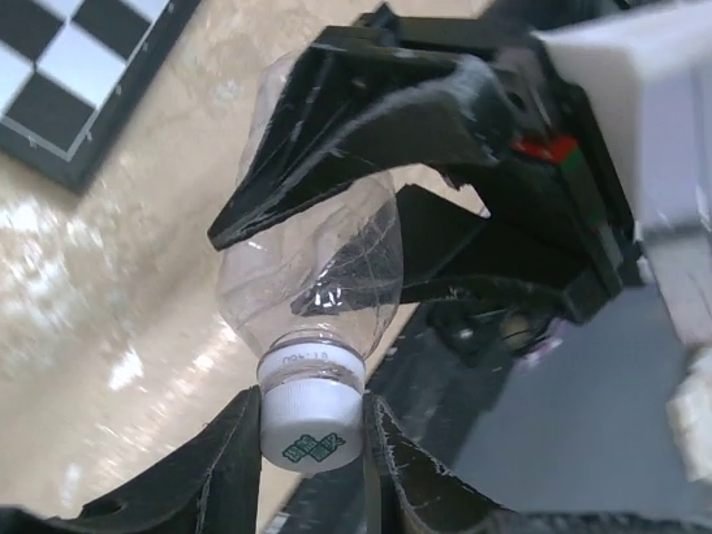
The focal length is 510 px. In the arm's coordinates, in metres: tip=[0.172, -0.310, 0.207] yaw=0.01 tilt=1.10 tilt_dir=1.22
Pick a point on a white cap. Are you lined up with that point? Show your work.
White cap: pixel (310, 421)
Going straight down, the gripper lands at: (312, 399)
Error right in the picture ≈ -0.011 m
Error up in the picture ≈ -0.005 m
Picture right, in the arm's axes = (cos(yaw), sin(yaw)) = (cos(0.01), sin(0.01)) = (1.000, 0.010)
Picture up, in the arm's axes = (-sin(yaw), cos(yaw)) = (-0.010, 1.000)
Move = error right × picture right + error up × picture up = -0.011 × (1.000, 0.010) + (-0.005) × (-0.010, 1.000) = (-0.011, -0.005) m
Target = tip + move = (0.172, -0.310) + (-0.011, -0.005) = (0.161, -0.315) m
Length of the move = √((-0.011)² + (-0.005)²) = 0.012 m
Lined up (within 0.02 m)? 0.012 < 0.02, so yes
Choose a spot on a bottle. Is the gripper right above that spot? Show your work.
Bottle: pixel (310, 291)
Going straight down, the gripper lands at: (312, 399)
Error right in the picture ≈ 0.000 m
Error up in the picture ≈ 0.032 m
Picture right, in the arm's axes = (cos(yaw), sin(yaw)) = (cos(0.01), sin(0.01)) = (1.000, 0.010)
Picture up, in the arm's axes = (-sin(yaw), cos(yaw)) = (-0.010, 1.000)
Move = error right × picture right + error up × picture up = 0.000 × (1.000, 0.010) + 0.032 × (-0.010, 1.000) = (0.000, 0.032) m
Target = tip + move = (0.172, -0.310) + (0.000, 0.032) = (0.172, -0.278) m
Length of the move = √(0.000² + 0.032²) = 0.032 m
Lined up (within 0.02 m)? 0.032 ≥ 0.02, so no
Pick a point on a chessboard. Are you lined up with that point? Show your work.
Chessboard: pixel (43, 77)
Going straight down, the gripper lands at: (312, 399)
Error right in the picture ≈ -0.065 m
Error up in the picture ≈ 0.170 m
Picture right, in the arm's axes = (cos(yaw), sin(yaw)) = (cos(0.01), sin(0.01)) = (1.000, 0.010)
Picture up, in the arm's axes = (-sin(yaw), cos(yaw)) = (-0.010, 1.000)
Move = error right × picture right + error up × picture up = -0.065 × (1.000, 0.010) + 0.170 × (-0.010, 1.000) = (-0.067, 0.169) m
Target = tip + move = (0.172, -0.310) + (-0.067, 0.169) = (0.105, -0.141) m
Length of the move = √((-0.067)² + 0.169²) = 0.182 m
Lined up (within 0.02 m)? 0.182 ≥ 0.02, so no
